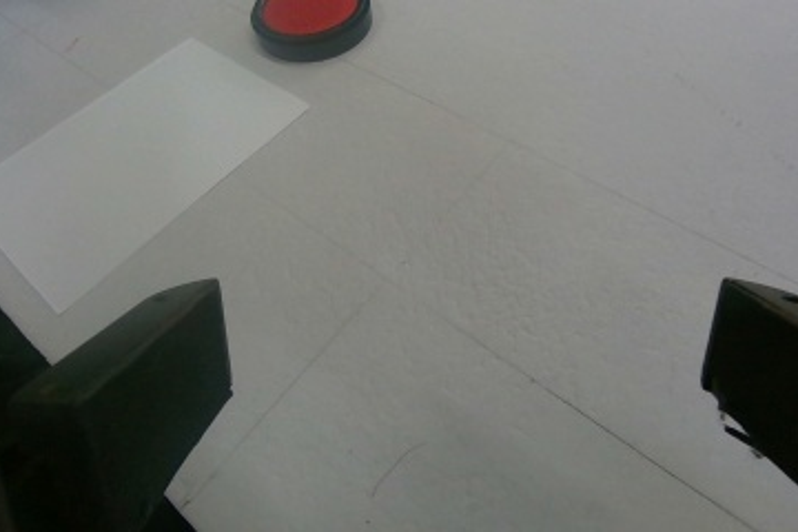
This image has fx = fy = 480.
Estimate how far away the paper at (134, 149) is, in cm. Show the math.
Real span: about 14.7 cm
Edges: (8, 255), (236, 65)
Span in pixels = sqrt((236 - 8)^2 + (255 - 65)^2) = 297 px
Depth = focal length * real span / span in pixels = 480 * 14.7 / 297 = 23.8 cm
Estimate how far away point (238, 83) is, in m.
0.264
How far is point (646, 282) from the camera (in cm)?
18.8
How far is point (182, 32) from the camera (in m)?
0.291
